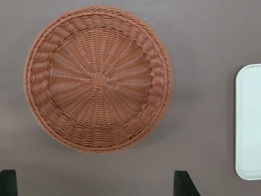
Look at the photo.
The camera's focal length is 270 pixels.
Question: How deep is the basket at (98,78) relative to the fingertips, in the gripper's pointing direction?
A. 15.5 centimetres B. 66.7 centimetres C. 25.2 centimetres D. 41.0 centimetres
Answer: D

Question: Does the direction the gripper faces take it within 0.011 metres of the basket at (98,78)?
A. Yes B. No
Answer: B

